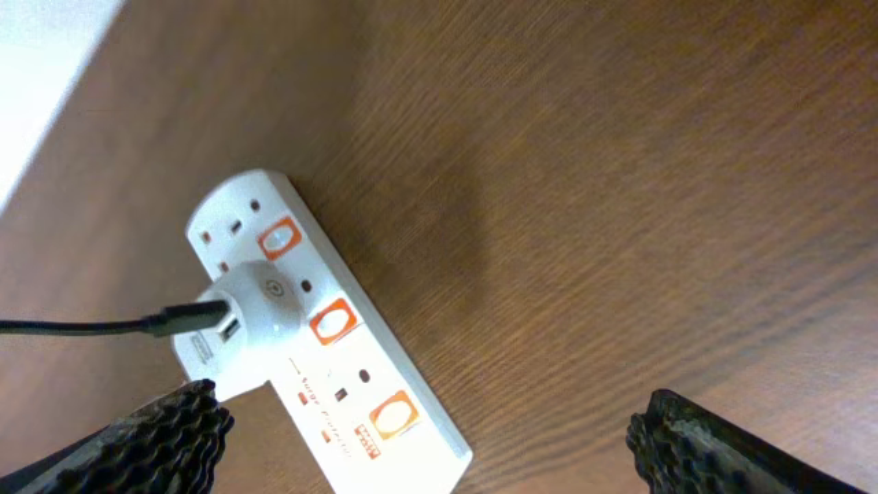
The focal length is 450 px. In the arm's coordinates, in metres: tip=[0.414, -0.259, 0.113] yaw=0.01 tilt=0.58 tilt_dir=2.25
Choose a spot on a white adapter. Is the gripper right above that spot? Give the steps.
White adapter: at (261, 309)
Where the gripper would land: (536, 324)
Error right in the image ≈ -0.113 m
Error up in the image ≈ 0.008 m
Image right, in the arm's axes = (cos(yaw), sin(yaw)) = (cos(0.01), sin(0.01)) = (1.000, 0.010)
Image up, in the arm's axes = (-sin(yaw), cos(yaw)) = (-0.010, 1.000)
Move = error right * image right + error up * image up = -0.113 * (1.000, 0.010) + 0.008 * (-0.010, 1.000) = (-0.113, 0.007) m
Goal = tip + move = (0.414, -0.259) + (-0.113, 0.007) = (0.301, -0.252) m
Distance to move = sqrt((-0.113)^2 + 0.007^2) = 0.113 m
Lined up (within 0.02 m)? 0.113 >= 0.02, so no
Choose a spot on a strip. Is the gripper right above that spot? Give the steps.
Strip: at (343, 358)
Where the gripper would land: (536, 324)
Error right in the image ≈ -0.090 m
Error up in the image ≈ -0.019 m
Image right, in the arm's axes = (cos(yaw), sin(yaw)) = (cos(0.01), sin(0.01)) = (1.000, 0.010)
Image up, in the arm's axes = (-sin(yaw), cos(yaw)) = (-0.010, 1.000)
Move = error right * image right + error up * image up = -0.090 * (1.000, 0.010) + (-0.019) * (-0.010, 1.000) = (-0.090, -0.020) m
Goal = tip + move = (0.414, -0.259) + (-0.090, -0.020) = (0.324, -0.279) m
Distance to move = sqrt((-0.090)^2 + (-0.020)^2) = 0.092 m
Lined up (within 0.02 m)? 0.092 >= 0.02, so no
